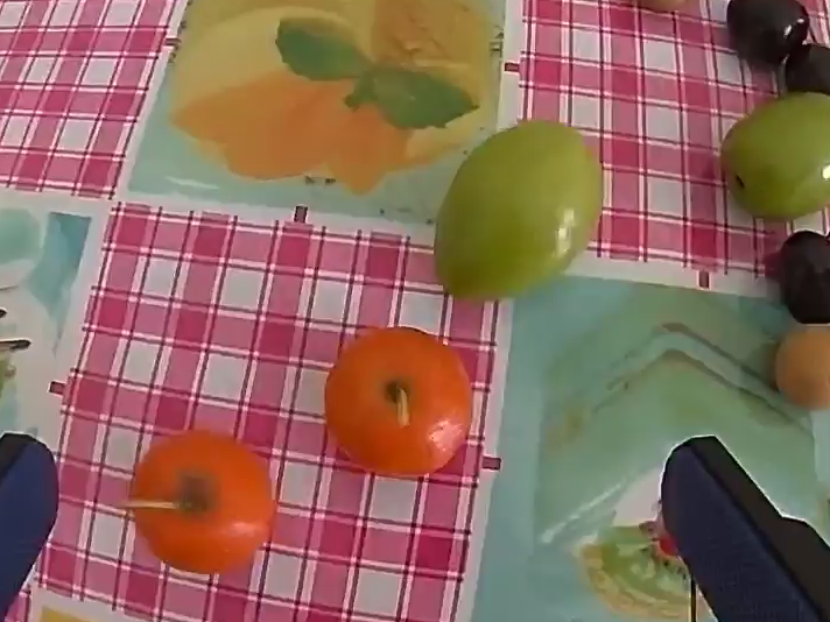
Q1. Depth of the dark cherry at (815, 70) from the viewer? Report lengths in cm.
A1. 19.9 cm

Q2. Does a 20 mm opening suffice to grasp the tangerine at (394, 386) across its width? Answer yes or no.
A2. No

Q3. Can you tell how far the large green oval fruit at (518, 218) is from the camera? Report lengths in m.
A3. 0.178 m

